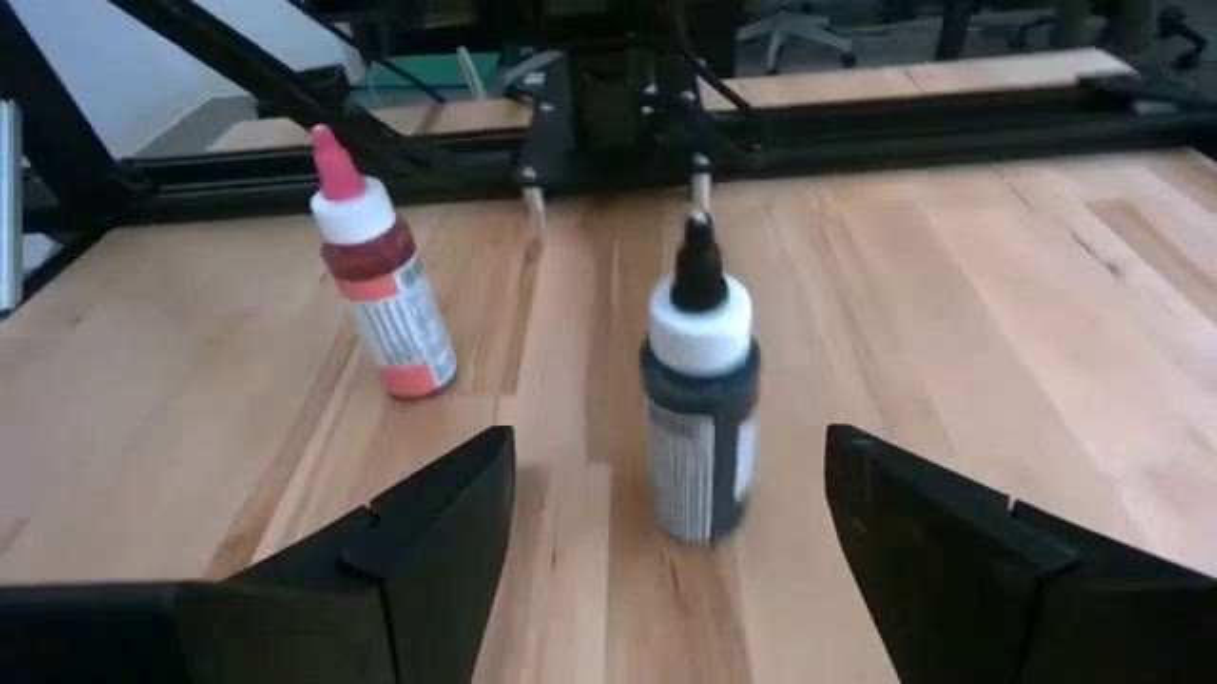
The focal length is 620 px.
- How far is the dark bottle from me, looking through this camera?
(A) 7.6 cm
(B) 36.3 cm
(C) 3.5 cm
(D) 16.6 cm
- D
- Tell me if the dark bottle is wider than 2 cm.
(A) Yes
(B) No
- A
